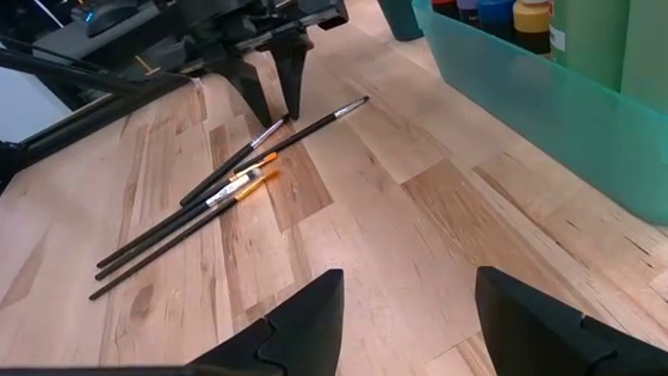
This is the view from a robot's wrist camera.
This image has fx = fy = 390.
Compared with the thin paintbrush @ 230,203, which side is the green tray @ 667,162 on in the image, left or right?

right

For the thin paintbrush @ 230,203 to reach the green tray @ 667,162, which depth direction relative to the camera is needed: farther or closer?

closer

